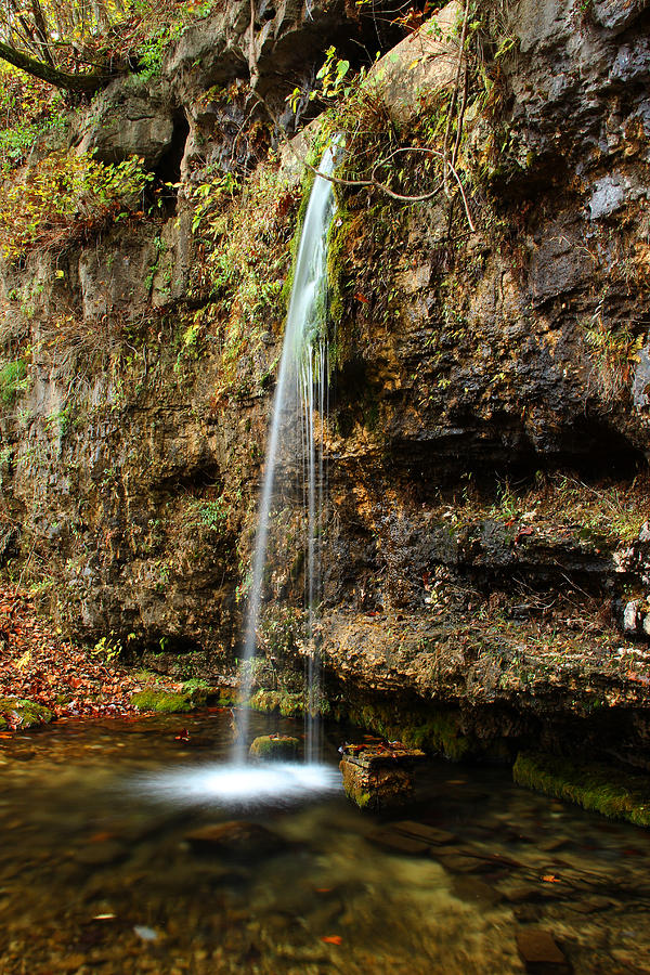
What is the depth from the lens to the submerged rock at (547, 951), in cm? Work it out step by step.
Opposite edges: (518, 930), (571, 974)
True span across the view ≈ 34.9 cm
Span in the image = √((571 - 518)² + (974 - 930)²) = 69 px
Focal length ≈ 590 px
Distance from the camera = focal length × true span / span in the image = 590 × 34.9 / 69 = 298.4 cm
